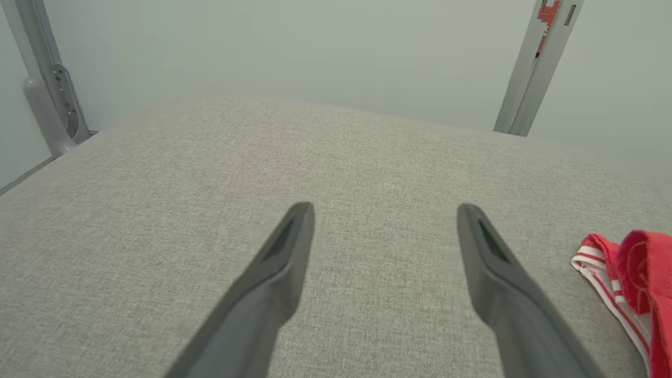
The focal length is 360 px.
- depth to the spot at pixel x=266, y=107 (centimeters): 45.1
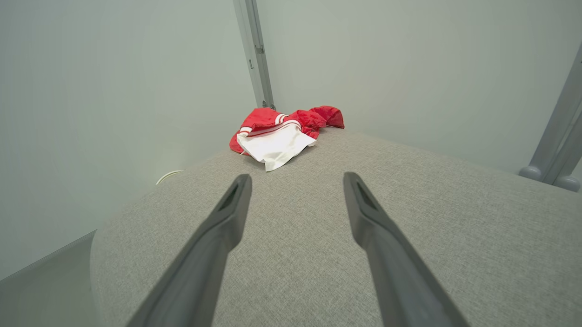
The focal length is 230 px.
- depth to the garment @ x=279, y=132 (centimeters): 44.2
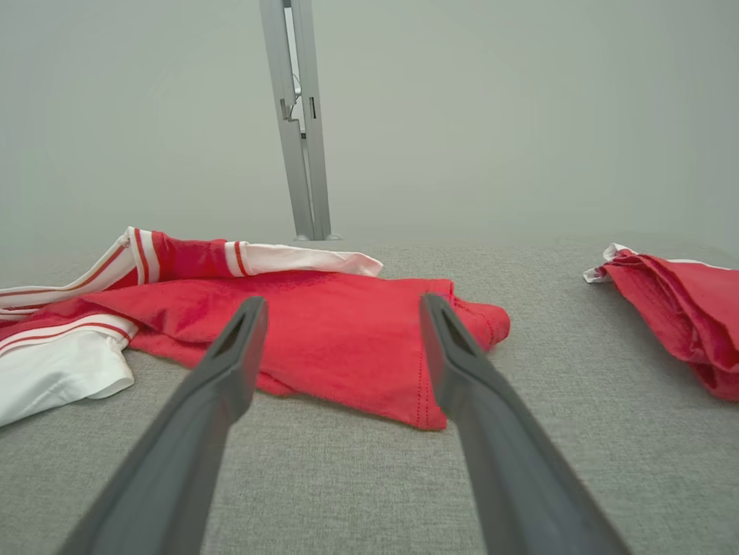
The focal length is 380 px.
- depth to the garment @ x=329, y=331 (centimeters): 26.0
